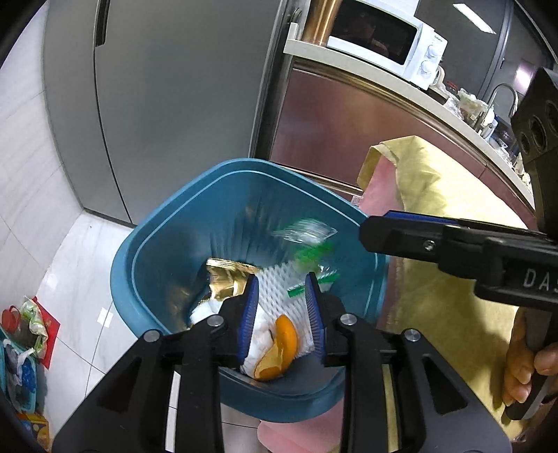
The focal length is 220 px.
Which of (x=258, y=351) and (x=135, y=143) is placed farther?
(x=135, y=143)

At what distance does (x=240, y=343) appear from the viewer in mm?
72

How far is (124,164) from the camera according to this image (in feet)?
1.85

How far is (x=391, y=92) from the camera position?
41.6 cm

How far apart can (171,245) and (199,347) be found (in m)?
0.14

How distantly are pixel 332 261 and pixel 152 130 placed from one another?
557mm

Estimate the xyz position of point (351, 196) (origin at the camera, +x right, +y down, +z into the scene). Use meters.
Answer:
(0.232, -0.096, 0.680)

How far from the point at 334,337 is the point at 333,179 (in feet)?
2.05

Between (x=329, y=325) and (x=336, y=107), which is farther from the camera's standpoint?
(x=336, y=107)

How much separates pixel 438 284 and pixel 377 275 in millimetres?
61

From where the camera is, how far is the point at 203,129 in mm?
470

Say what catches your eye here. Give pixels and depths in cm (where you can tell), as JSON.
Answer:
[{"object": "yellow cloth", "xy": [446, 195], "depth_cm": 18.0}, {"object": "grey fridge", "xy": [174, 87], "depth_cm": 38.2}, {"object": "orange peel", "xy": [279, 345], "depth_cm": 19.6}, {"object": "steel cabinet", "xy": [335, 125], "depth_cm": 52.1}, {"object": "clear green-printed wrapper", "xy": [307, 240]}, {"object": "blue trash bin", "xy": [164, 240], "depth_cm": 16.8}]

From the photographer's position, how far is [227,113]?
43.5 centimetres

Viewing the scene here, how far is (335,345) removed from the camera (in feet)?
0.23

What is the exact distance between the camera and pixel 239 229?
28.0 cm

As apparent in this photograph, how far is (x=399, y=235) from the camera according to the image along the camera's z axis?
0.292ft

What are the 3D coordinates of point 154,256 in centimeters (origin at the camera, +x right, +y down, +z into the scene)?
(-10.8, 2.6, 15.9)

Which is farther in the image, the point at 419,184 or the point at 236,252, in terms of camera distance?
the point at 236,252
